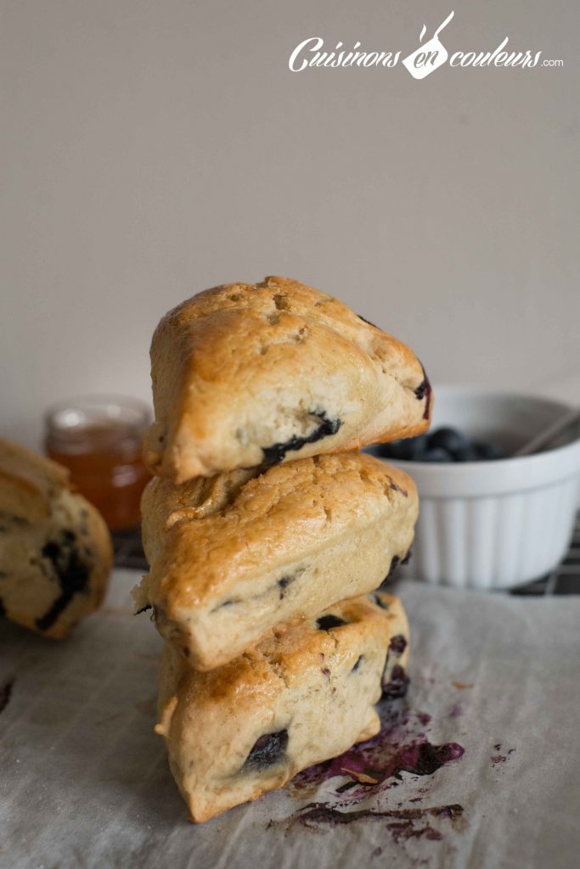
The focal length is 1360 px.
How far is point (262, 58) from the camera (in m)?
0.527
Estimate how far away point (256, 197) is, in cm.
55.2
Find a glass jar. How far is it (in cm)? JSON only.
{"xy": [102, 453], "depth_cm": 55.6}
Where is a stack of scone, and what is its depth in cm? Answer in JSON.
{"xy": [274, 534], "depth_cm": 34.1}
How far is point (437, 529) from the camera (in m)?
0.481
